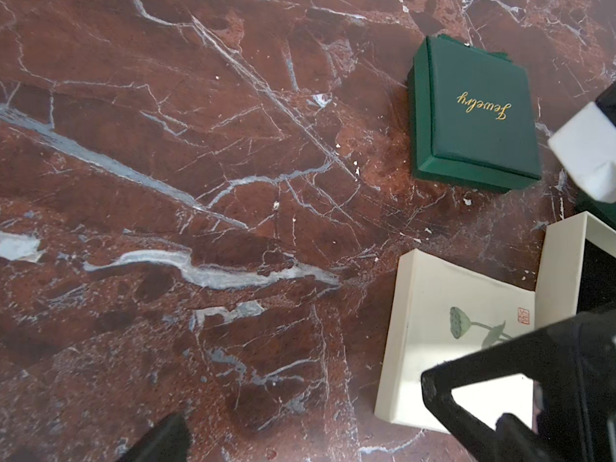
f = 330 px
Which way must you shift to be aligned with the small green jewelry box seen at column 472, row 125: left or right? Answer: Right.
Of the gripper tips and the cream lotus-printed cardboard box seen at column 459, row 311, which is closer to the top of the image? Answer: The cream lotus-printed cardboard box seen at column 459, row 311.
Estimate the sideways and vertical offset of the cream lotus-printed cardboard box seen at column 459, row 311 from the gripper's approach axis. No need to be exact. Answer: Right 7 cm / down 3 cm.
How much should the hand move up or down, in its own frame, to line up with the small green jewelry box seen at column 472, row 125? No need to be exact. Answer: Up 6 cm.
